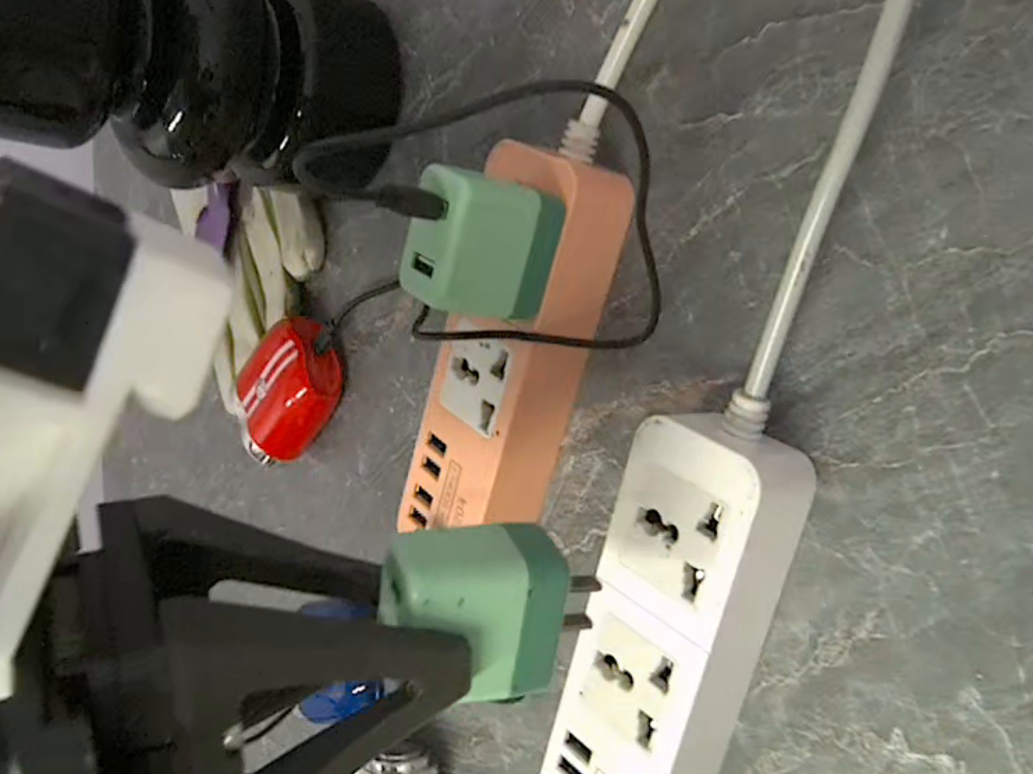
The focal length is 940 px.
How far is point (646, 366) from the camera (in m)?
0.332
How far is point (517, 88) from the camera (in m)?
0.377
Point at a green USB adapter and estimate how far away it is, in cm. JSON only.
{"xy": [475, 613], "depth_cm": 23.3}
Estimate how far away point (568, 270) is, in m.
0.329
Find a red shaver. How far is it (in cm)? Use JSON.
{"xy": [290, 387], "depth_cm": 46.4}
